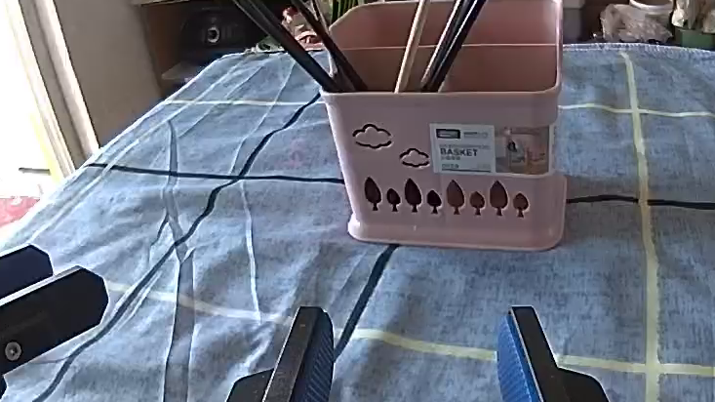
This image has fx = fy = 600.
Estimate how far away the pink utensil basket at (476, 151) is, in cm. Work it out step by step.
True size ≈ 13.8 cm
Edge pixels: (331, 127), (555, 122)
Size in pixels = √((555 - 331)² + (127 - 122)²) = 224 px
Depth = focal length · true size / size in pixels = 600 · 13.8 / 224 = 37.0 cm
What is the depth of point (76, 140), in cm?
152.6
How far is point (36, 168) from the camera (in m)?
2.01
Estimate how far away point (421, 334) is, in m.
0.33
